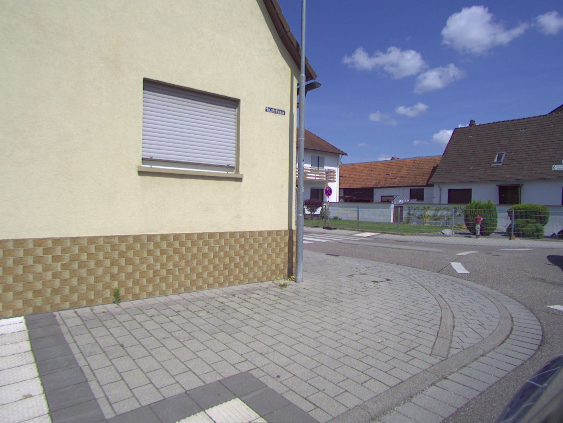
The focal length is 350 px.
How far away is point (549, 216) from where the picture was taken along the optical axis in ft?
60.5

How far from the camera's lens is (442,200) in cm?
2914

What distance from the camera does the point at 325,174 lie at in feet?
108

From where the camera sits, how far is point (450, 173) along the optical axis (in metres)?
29.0

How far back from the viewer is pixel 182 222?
17.9 ft

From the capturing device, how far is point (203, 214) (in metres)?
5.71

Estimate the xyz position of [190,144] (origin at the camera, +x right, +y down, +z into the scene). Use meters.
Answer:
(-1.49, -1.05, 5.60)

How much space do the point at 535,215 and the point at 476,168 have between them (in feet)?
33.3

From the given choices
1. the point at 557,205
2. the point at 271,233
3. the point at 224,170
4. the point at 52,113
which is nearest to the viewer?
the point at 52,113

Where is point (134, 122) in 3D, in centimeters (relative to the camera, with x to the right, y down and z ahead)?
(-214, -124, 493)

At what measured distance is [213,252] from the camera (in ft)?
18.9

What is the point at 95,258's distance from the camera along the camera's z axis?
4.59 m

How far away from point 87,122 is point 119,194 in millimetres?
1015

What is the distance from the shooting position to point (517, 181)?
25171 mm

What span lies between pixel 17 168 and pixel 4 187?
0.27 metres

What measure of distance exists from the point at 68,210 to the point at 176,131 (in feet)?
6.38

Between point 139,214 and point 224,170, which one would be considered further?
point 224,170

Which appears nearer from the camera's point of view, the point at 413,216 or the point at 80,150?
the point at 80,150

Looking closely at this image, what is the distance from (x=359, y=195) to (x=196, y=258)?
3509 cm

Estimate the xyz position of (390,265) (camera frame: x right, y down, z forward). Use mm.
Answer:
(2739, 1306, 9082)

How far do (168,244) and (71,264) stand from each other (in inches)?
52.5

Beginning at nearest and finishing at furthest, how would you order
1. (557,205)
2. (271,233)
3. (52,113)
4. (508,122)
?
(52,113), (271,233), (557,205), (508,122)

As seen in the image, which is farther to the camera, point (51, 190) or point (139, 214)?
point (139, 214)
